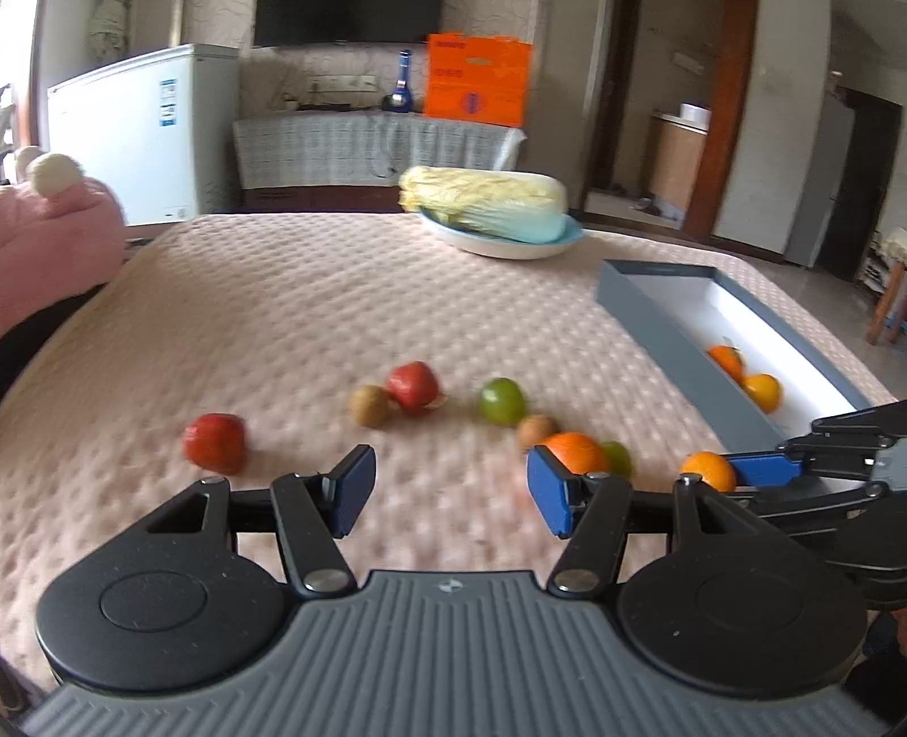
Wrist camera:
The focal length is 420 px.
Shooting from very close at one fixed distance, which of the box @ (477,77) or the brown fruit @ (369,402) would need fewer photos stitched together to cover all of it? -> The brown fruit.
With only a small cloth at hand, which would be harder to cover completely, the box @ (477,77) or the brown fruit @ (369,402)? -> The box.
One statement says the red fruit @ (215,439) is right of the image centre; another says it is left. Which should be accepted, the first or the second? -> The second.
